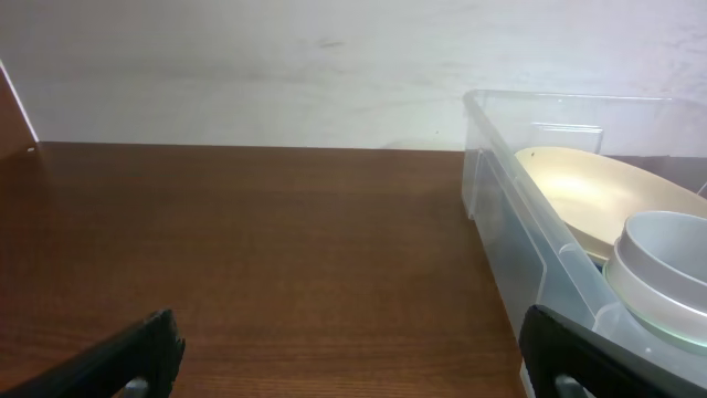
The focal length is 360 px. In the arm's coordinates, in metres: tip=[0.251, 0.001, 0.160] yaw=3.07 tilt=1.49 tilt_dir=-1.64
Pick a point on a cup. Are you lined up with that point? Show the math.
Cup: pixel (663, 271)
Where the gripper would land if lowered straight down: below the image
Error right in the image ≈ 0.167 m
Error up in the image ≈ 0.079 m
Image right, in the arm's axes = (cos(yaw), sin(yaw)) = (cos(3.07), sin(3.07)) = (-0.997, 0.072)
Image up, in the arm's axes = (-sin(yaw), cos(yaw)) = (-0.072, -0.997)
Move = error right × image right + error up × image up = 0.167 × (-0.997, 0.072) + 0.079 × (-0.072, -0.997) = (-0.172, -0.067) m
Goal = tip + move = (0.251, 0.001) + (-0.172, -0.067) = (0.079, -0.066) m
Distance to move = √((-0.172)² + (-0.067)²) = 0.185 m
Lined up (within 0.02 m)? 0.185 ≥ 0.02, so no
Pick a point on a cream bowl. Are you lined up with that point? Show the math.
Cream bowl: pixel (598, 189)
Where the gripper would land if lowered straight down: below the image
Error right in the image ≈ 0.291 m
Error up in the image ≈ 0.306 m
Image right, in the arm's axes = (cos(yaw), sin(yaw)) = (cos(3.07), sin(3.07)) = (-0.997, 0.072)
Image up, in the arm's axes = (-sin(yaw), cos(yaw)) = (-0.072, -0.997)
Move = error right × image right + error up × image up = 0.291 × (-0.997, 0.072) + 0.306 × (-0.072, -0.997) = (-0.312, -0.284) m
Goal = tip + move = (0.251, 0.001) + (-0.312, -0.284) = (-0.061, -0.283) m
Distance to move = √((-0.312)² + (-0.284)²) = 0.422 m
Lined up (within 0.02 m)? 0.422 ≥ 0.02, so no
